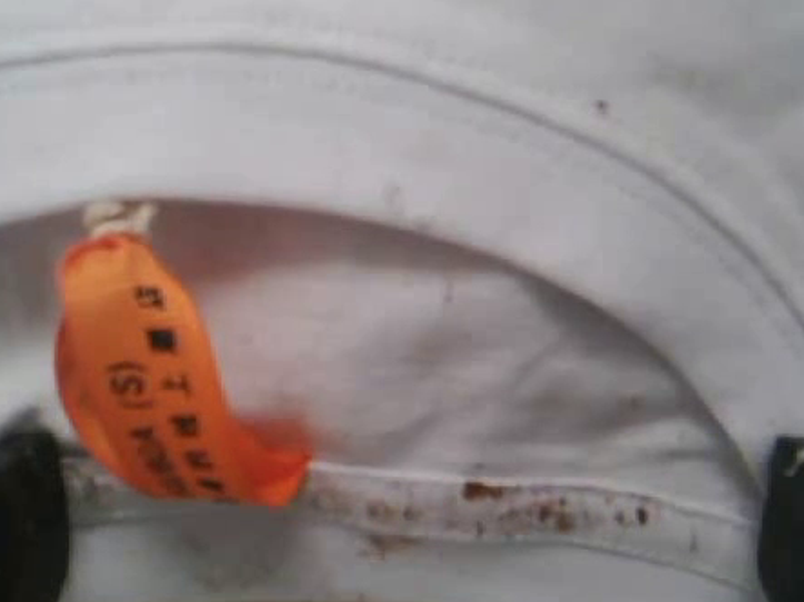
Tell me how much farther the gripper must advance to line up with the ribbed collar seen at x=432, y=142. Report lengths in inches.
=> 0.2 inches
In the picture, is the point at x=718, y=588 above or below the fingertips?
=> below
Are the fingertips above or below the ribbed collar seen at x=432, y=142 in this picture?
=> below
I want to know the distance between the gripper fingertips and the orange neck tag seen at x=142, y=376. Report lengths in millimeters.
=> 44 millimeters
